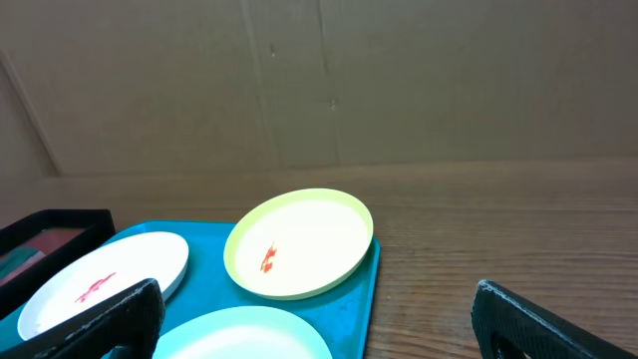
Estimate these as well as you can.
Question: What lateral correction lines the TCP up with the white plate at <145, 255>?
Answer: 9.5 inches left

Question: Give the two-axis move, ignoring depth, that centers the gripper on the turquoise tray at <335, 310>.
Answer: 0.7 inches right and 7.1 inches down

Question: How much reach is still needed along the approach axis to get level with the white plate at <145, 255>?
Answer: 11.5 inches

Question: Along the tool's pointing axis, how far past the tip is the turquoise tray?
Answer: 6.5 inches

